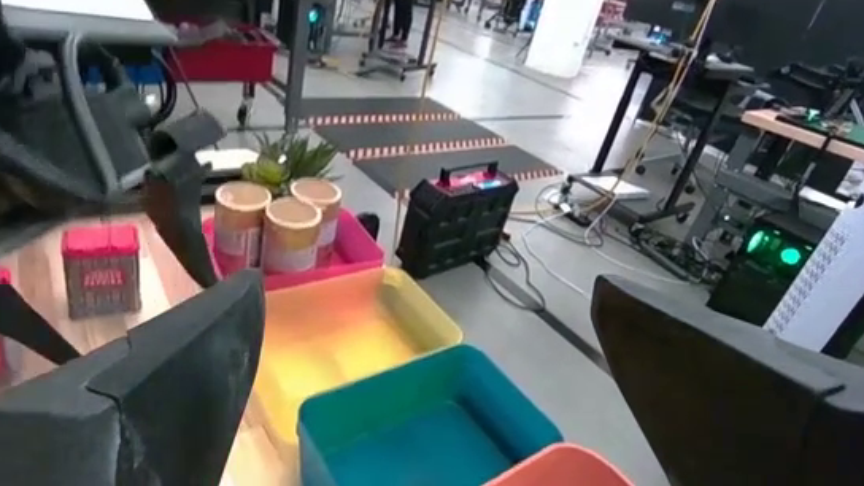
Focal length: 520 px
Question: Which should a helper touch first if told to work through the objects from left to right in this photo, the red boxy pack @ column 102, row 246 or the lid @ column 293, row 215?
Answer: the red boxy pack

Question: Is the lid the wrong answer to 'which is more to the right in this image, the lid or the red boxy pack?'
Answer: no

